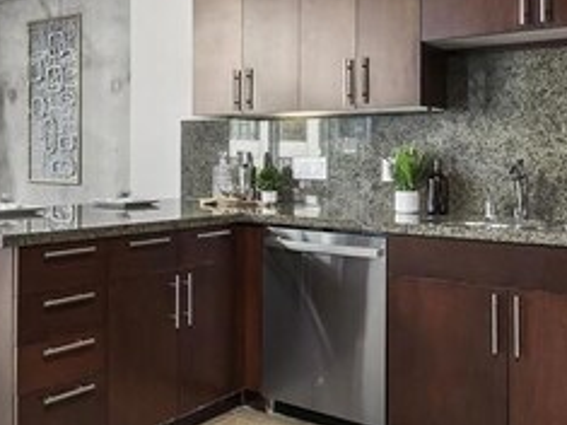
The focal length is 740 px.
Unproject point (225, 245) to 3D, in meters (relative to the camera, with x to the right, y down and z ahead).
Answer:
(-0.27, 0.14, 3.33)

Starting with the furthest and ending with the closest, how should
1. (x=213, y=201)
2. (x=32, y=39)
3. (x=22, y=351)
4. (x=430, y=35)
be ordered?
(x=32, y=39) > (x=213, y=201) > (x=430, y=35) > (x=22, y=351)

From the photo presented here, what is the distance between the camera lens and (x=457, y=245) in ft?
9.25

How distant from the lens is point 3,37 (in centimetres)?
548

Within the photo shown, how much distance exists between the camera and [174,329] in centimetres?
307

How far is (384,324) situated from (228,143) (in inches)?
60.8

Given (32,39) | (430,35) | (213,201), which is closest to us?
(430,35)

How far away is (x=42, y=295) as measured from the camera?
8.10 ft

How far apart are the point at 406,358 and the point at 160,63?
240 cm

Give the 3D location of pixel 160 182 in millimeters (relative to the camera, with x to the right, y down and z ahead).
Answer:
(-760, -188, 4455)

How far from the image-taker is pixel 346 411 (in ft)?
10.4

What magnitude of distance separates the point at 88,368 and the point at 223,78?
1.71 m

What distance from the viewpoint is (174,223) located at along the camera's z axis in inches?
117

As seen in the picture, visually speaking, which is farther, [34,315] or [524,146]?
[524,146]

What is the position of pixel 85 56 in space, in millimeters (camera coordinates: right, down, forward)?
(-1355, -1061, 4893)

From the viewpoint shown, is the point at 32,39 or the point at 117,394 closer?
the point at 117,394

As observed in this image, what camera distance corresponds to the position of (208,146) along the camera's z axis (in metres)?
4.19

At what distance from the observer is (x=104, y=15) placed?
4752 millimetres

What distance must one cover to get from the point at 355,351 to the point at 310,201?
987 mm

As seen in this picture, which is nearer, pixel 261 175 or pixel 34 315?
pixel 34 315

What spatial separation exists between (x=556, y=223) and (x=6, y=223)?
217 cm

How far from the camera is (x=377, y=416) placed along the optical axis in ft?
10.1

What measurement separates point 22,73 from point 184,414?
330 centimetres
